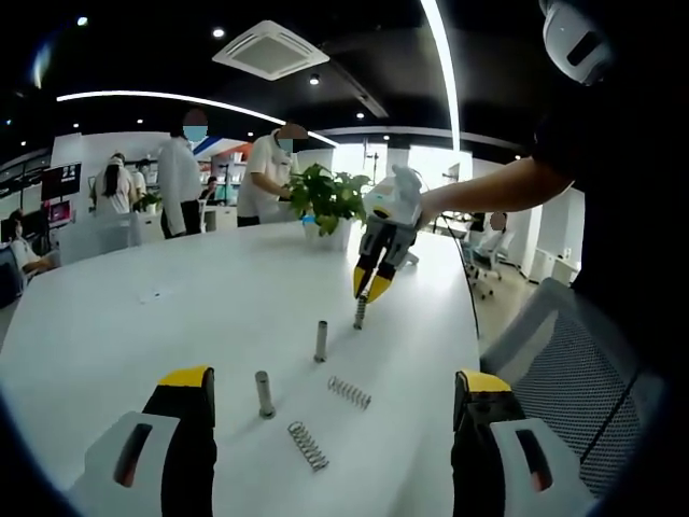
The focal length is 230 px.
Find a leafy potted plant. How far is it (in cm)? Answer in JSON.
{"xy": [326, 198], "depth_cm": 78.6}
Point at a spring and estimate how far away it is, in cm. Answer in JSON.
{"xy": [346, 390], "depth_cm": 23.3}
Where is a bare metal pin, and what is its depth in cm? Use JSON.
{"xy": [266, 411], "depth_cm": 18.3}
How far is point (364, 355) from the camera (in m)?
0.30
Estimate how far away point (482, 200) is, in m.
0.30
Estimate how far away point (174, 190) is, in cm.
101.8
